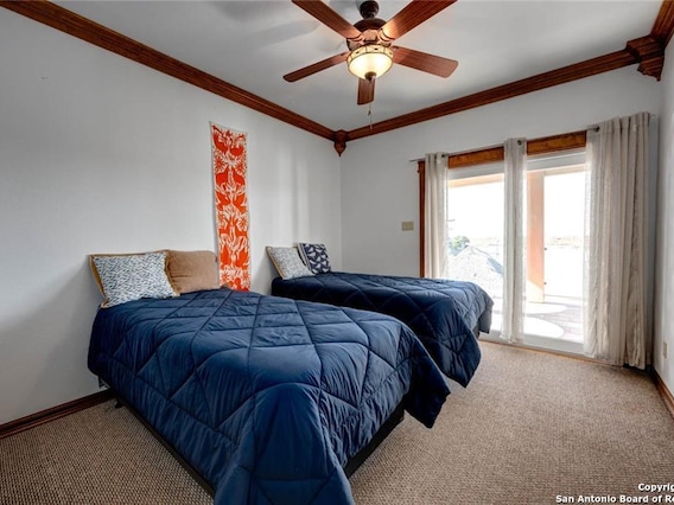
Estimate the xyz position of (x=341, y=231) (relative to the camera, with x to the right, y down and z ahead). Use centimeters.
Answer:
(6, -31, 458)

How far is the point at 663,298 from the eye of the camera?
223 cm

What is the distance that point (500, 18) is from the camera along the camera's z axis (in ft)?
7.01

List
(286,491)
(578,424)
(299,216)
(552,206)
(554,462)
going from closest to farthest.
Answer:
(286,491), (554,462), (578,424), (552,206), (299,216)

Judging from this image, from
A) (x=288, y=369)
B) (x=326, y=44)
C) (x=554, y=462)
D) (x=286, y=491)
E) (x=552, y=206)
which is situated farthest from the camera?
(x=552, y=206)

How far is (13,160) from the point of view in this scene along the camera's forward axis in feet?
6.12

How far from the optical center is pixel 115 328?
1.82 metres

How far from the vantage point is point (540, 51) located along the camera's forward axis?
2528 millimetres

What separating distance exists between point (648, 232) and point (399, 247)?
2.31m

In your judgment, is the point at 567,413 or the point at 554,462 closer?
the point at 554,462

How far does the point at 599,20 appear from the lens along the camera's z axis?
2171 mm

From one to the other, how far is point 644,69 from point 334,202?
10.9 ft

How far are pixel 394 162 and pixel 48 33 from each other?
3351mm

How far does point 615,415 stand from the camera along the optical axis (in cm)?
193

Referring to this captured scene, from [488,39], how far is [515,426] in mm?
2761

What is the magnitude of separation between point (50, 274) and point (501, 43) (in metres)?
3.68

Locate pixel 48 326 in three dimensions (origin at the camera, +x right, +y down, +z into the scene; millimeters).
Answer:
(-1894, 486, 1991)

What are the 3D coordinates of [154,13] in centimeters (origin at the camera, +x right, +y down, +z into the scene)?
(-122, -160, 204)

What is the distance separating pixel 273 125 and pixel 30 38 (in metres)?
2.03

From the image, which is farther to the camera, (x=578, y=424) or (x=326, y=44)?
(x=326, y=44)

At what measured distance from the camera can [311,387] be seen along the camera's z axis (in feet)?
3.39

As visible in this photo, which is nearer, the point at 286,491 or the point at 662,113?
the point at 286,491

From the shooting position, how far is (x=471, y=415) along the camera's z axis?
1.97 meters
